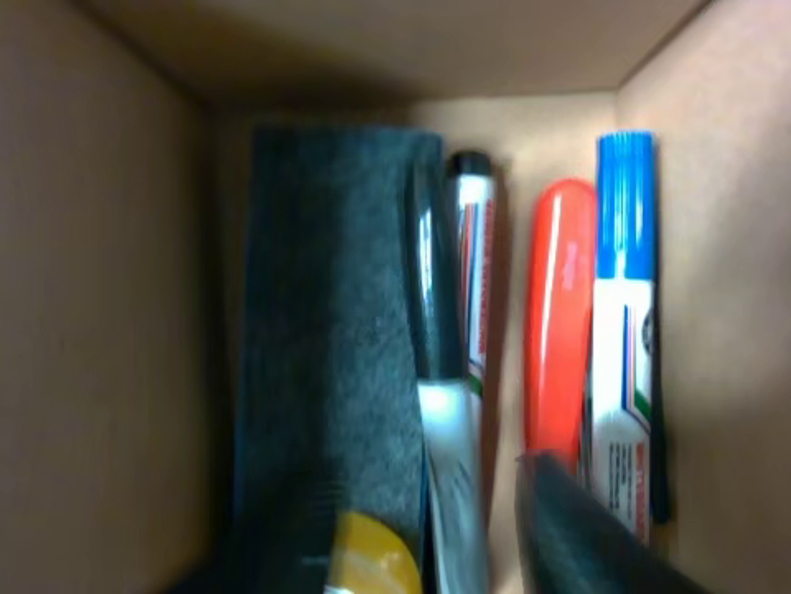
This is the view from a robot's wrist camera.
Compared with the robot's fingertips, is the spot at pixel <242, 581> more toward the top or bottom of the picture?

The spot at pixel <242, 581> is nearer the bottom of the picture than the robot's fingertips.

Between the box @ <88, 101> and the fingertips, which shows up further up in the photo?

In the photo, the box @ <88, 101> appears further up.

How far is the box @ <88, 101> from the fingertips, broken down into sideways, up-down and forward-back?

Travel 0.066 m to the left, 0.062 m up and 0.037 m forward.

